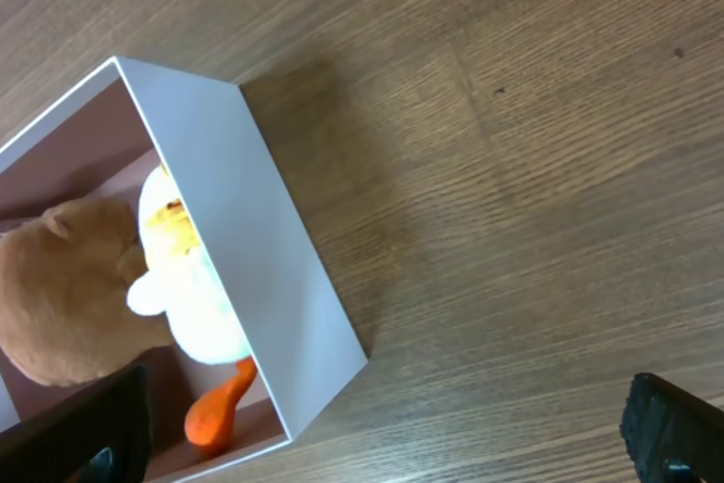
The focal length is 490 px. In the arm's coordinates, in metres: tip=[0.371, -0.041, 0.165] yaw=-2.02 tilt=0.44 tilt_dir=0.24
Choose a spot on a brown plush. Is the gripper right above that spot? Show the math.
Brown plush: at (66, 266)
Spot straight below the gripper: (493, 247)
Offset right in the image ≈ -0.236 m
Offset up in the image ≈ -0.014 m
Image right, in the arm's axes = (cos(yaw), sin(yaw)) = (cos(-2.02), sin(-2.02)) = (-0.434, -0.901)
Image up, in the arm's axes = (-sin(yaw), cos(yaw)) = (0.901, -0.434)
Move = offset right × image right + offset up × image up = -0.236 × (-0.434, -0.901) + (-0.014) × (0.901, -0.434) = (0.090, 0.219) m
Goal = tip + move = (0.371, -0.041) + (0.090, 0.219) = (0.461, 0.178) m
Length of the move = √(0.090² + 0.219²) = 0.237 m
Lined up (within 0.02 m)? 0.237 ≥ 0.02, so no
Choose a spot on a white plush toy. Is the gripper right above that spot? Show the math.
White plush toy: at (179, 289)
Spot straight below the gripper: (493, 247)
Offset right in the image ≈ -0.155 m
Offset up in the image ≈ -0.021 m
Image right, in the arm's axes = (cos(yaw), sin(yaw)) = (cos(-2.02), sin(-2.02)) = (-0.434, -0.901)
Image up, in the arm's axes = (-sin(yaw), cos(yaw)) = (0.901, -0.434)
Move = offset right × image right + offset up × image up = -0.155 × (-0.434, -0.901) + (-0.021) × (0.901, -0.434) = (0.048, 0.149) m
Goal = tip + move = (0.371, -0.041) + (0.048, 0.149) = (0.419, 0.108) m
Length of the move = √(0.048² + 0.149²) = 0.157 m
Lined up (within 0.02 m)? 0.157 ≥ 0.02, so no
